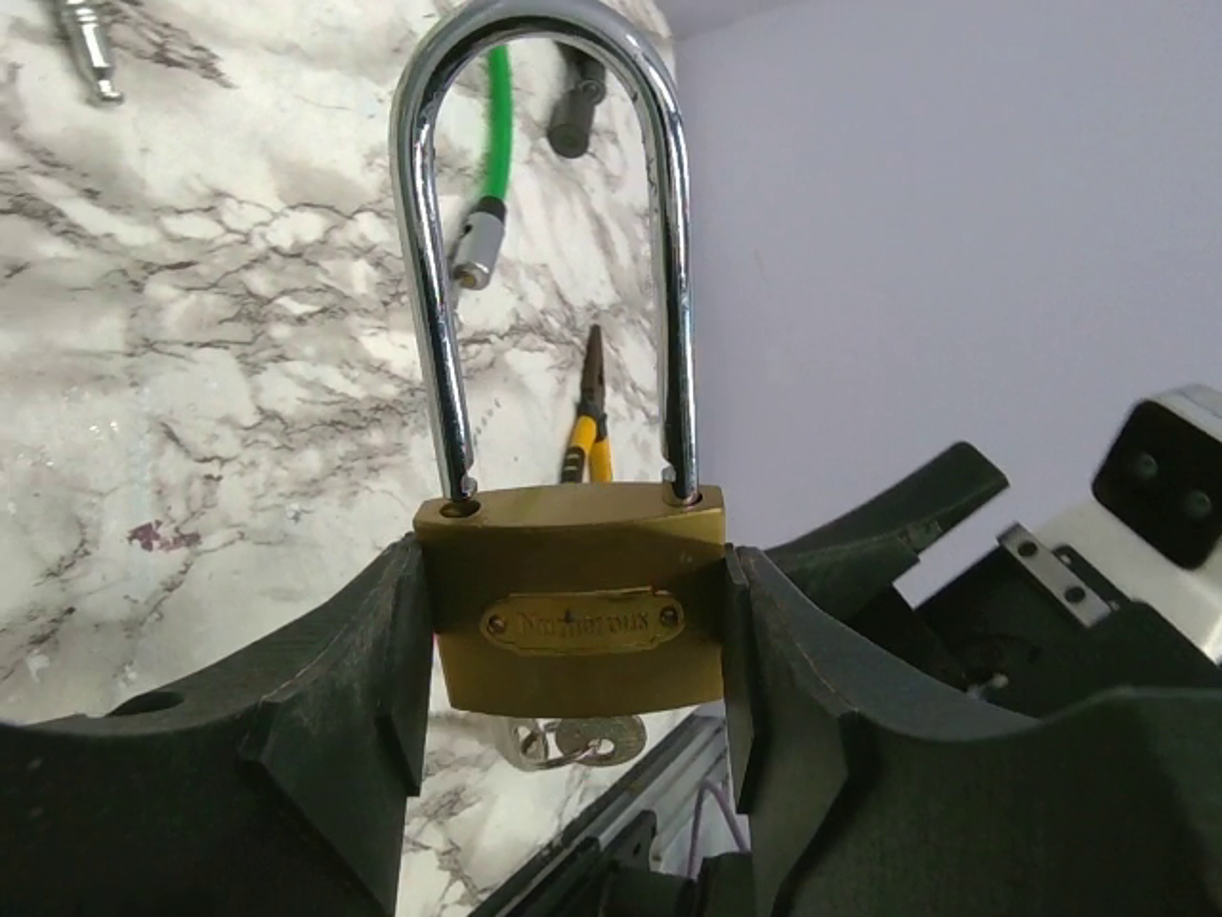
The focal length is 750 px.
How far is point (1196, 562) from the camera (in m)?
0.22
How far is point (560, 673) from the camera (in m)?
0.14
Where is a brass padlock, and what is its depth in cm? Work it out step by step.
Pixel: (575, 593)
Endpoints: (422, 366), (692, 349)
Apparent size = √((692 - 422)² + (366 - 349)²) = 271 px
True size ≈ 4.5 cm
Depth = focal length · true size / apparent size = 750 · 4.5 / 271 = 12.5 cm
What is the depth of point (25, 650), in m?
0.21
